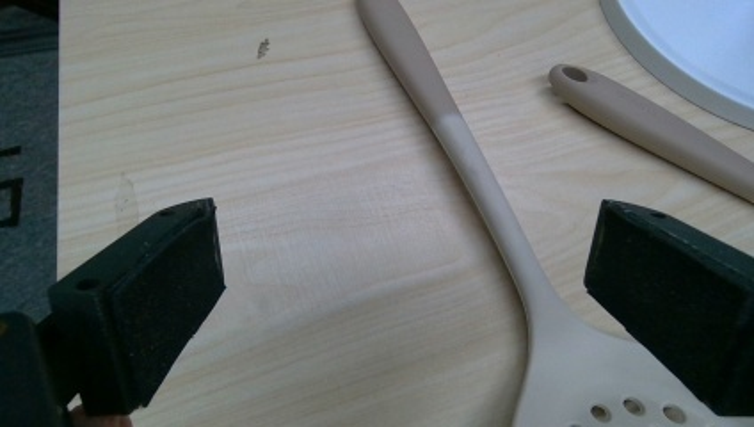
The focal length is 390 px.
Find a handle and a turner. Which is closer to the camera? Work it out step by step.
Handle: pixel (603, 100), depth ≈ 19.9 cm
Turner: pixel (598, 383), depth ≈ 15.0 cm
Compare the depths: 15.0 < 19.9
Closer: turner
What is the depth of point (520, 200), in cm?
19.1
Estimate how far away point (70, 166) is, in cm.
18.9
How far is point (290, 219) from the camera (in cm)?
18.2
